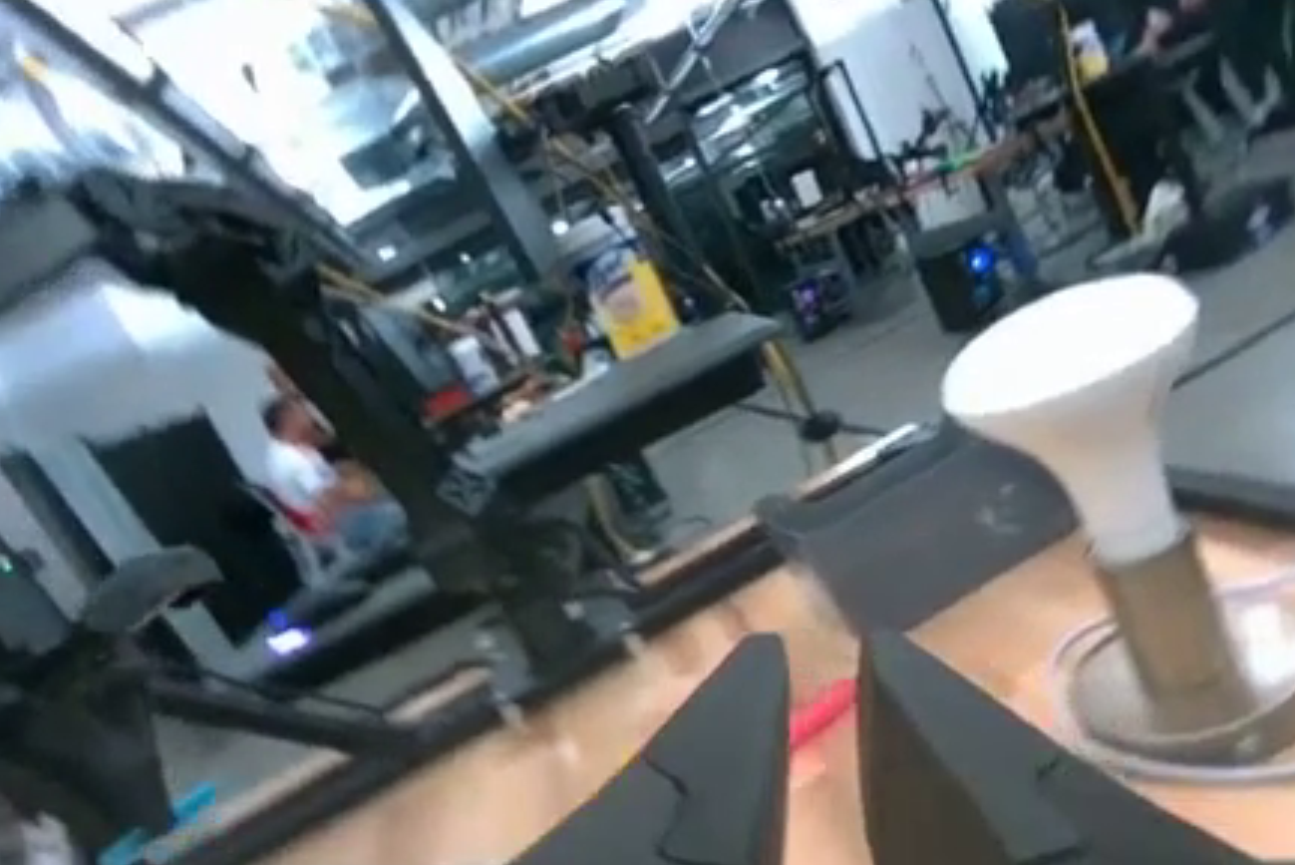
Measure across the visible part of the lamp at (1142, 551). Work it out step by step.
Actual size ≈ 18.3 cm
Edge pixels: (1050, 298), (1219, 762)
Size in the image = √((1219 - 1050)² + (762 - 298)²) = 494 px
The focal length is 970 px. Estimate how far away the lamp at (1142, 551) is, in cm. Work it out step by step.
Distance = focal length × actual size / size in the image = 970 × 18.3 / 494 = 35.9 cm
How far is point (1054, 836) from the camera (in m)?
0.062
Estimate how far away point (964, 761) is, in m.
0.073
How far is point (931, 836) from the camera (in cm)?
7.9
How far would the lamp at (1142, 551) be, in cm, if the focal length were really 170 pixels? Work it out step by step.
Distance = focal length × actual size / size in the image = 170 × 18.3 / 494 = 6.3 cm
